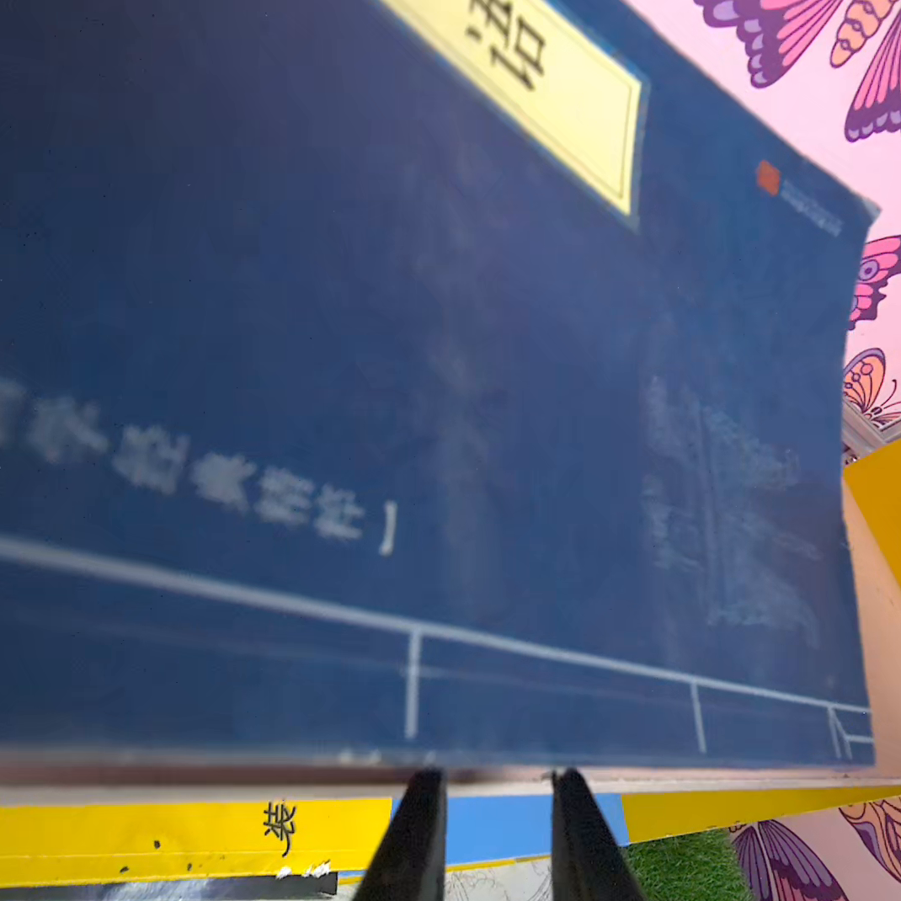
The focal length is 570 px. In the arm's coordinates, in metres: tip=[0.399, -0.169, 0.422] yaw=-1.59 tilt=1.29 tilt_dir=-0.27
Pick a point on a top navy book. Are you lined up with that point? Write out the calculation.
Top navy book: pixel (285, 337)
Spot straight below the gripper: (492, 806)
Gap right in the image ≈ -0.060 m
Gap up in the image ≈ 0.034 m
Image right, in the arm's axes = (cos(yaw), sin(yaw)) = (cos(-1.59), sin(-1.59)) = (-0.019, -1.000)
Image up, in the arm's axes = (-sin(yaw), cos(yaw)) = (1.000, -0.019)
Move = gap right × image right + gap up × image up = -0.060 × (-0.019, -1.000) + 0.034 × (1.000, -0.019) = (0.035, 0.059) m
Goal = tip + move = (0.399, -0.169) + (0.035, 0.059) = (0.434, -0.110) m
Distance to move = √(0.035² + 0.059²) = 0.069 m
Lined up (within 0.02 m)? 0.069 ≥ 0.02, so no
